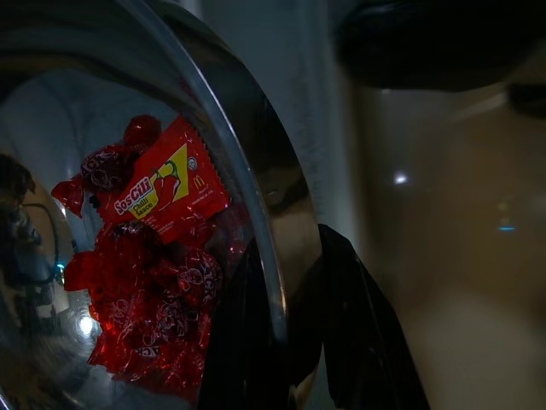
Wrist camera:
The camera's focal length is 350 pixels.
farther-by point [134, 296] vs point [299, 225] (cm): 7.0
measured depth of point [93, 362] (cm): 16.1
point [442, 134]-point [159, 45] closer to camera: point [159, 45]
